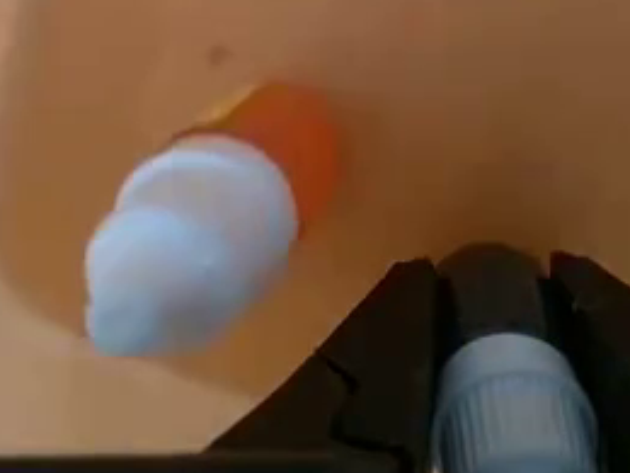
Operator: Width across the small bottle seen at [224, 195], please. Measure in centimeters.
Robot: 1.7 cm
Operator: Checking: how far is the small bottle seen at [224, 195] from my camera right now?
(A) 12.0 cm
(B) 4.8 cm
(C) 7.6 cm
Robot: (C) 7.6 cm
